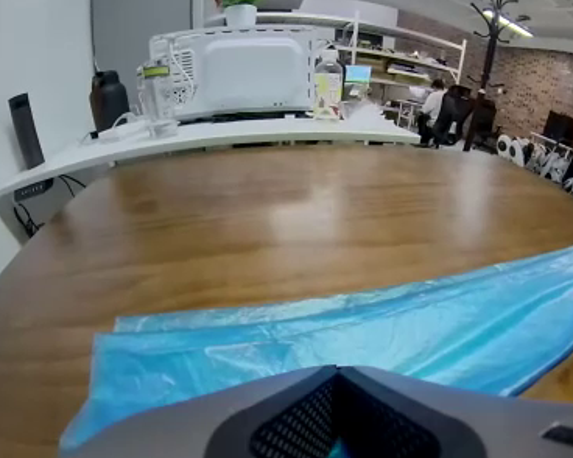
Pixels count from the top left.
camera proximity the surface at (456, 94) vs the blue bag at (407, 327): blue bag at (407, 327)
